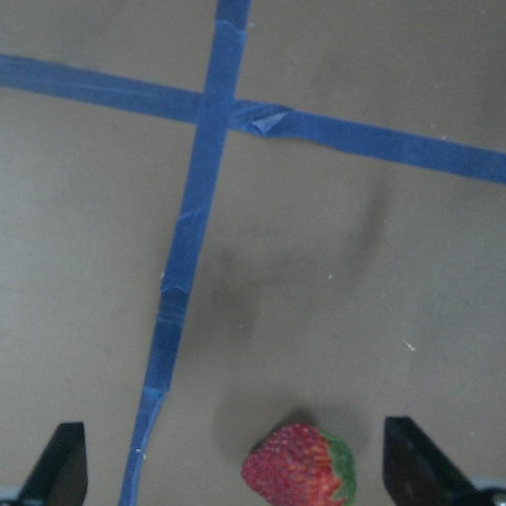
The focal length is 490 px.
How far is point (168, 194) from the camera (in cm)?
16.5
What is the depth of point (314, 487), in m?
0.161
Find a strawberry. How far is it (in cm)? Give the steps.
Location: (302, 466)
Edges: (244, 464), (352, 464)
Size in pixels = 352 − 244 = 108 px
Real size ≈ 3.8 cm
Depth = focal length × real size ÷ size in pixels = 490 × 3.8 ÷ 108 = 17.2 cm
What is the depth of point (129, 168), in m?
0.162
